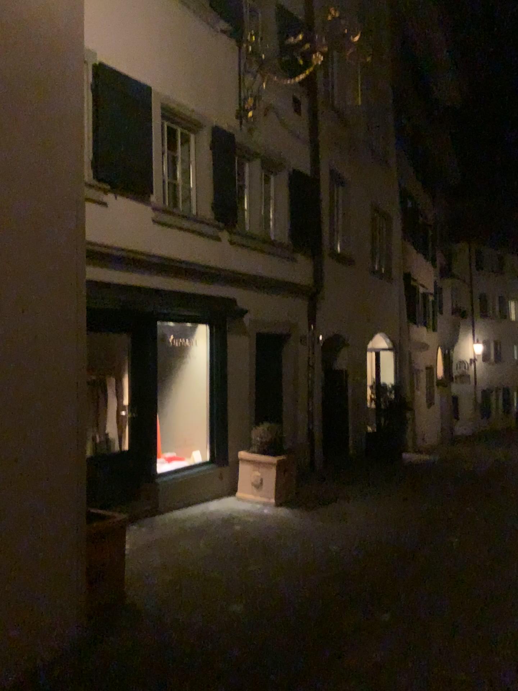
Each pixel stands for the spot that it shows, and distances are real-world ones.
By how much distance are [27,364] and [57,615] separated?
1305mm

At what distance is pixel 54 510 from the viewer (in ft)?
9.74

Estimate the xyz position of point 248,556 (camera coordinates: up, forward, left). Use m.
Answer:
(-1.84, 4.88, 0.08)

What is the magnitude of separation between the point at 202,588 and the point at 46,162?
3006 mm

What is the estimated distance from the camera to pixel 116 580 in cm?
400

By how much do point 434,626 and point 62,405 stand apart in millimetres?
2639

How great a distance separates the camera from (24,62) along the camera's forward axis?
284cm

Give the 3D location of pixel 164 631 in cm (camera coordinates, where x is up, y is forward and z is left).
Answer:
(-174, 342, 55)

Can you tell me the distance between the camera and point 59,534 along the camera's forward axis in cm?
301

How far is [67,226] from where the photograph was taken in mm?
3059

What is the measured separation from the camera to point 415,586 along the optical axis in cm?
428

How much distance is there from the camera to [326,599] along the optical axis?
403 centimetres

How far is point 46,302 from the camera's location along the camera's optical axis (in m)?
2.94

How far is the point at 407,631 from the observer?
3.55 m

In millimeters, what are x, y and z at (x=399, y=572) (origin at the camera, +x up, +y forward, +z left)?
(-1849, 4566, -1116)
